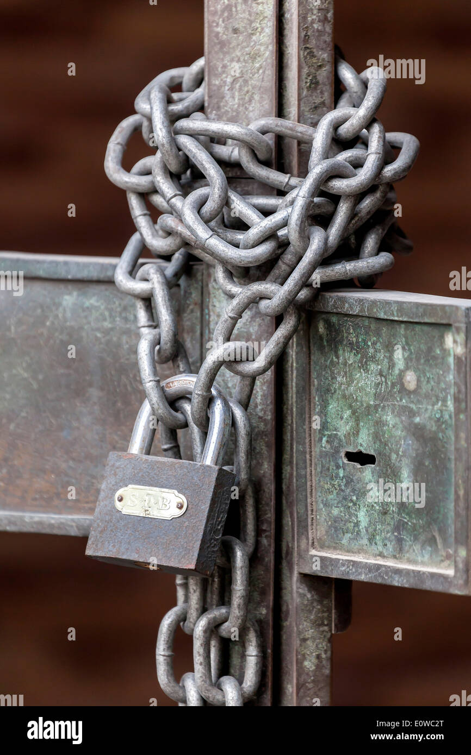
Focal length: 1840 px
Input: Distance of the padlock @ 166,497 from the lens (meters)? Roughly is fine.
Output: I'd estimate 0.76 m.
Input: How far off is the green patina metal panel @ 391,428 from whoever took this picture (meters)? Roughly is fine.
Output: It's about 0.76 m away.
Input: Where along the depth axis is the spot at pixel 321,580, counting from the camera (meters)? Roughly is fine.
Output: The spot at pixel 321,580 sits about 0.82 m away.
